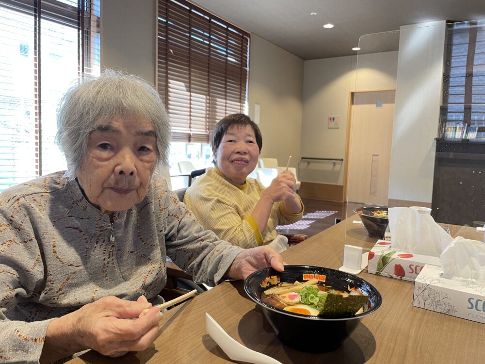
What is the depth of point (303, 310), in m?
0.712
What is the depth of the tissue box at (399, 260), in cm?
106.2
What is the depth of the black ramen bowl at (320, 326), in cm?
63.6
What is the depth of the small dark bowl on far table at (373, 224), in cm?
140.7
